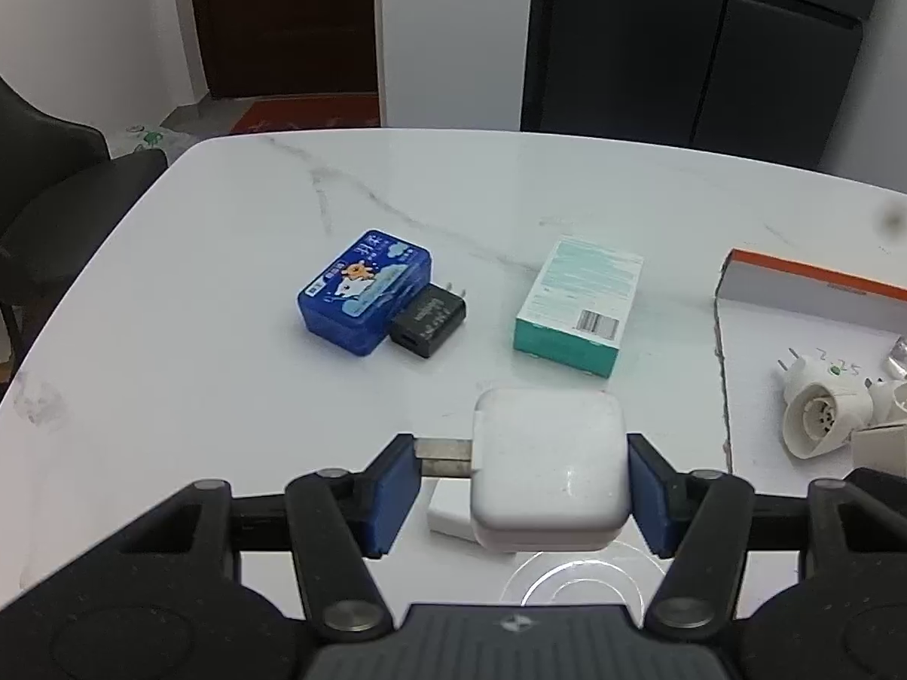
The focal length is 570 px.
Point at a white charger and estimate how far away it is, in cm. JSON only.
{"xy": [550, 468], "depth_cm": 13.3}
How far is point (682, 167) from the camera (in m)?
0.58
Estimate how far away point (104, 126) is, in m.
1.51
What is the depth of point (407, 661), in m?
0.05
